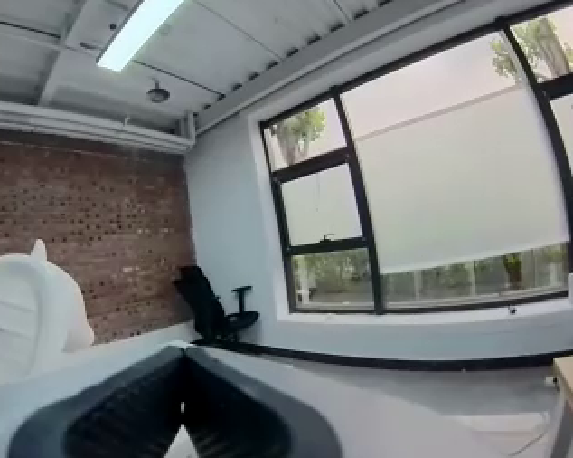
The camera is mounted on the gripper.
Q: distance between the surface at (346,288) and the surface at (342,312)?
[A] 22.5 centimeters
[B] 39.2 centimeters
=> A
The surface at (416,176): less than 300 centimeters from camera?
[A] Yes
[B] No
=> A
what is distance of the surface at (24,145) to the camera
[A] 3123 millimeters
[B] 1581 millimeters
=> B
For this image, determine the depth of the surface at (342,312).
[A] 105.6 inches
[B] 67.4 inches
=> A
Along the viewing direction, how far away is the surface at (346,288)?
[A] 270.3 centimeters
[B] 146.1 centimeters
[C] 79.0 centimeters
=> A
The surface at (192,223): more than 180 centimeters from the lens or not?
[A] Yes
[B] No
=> A
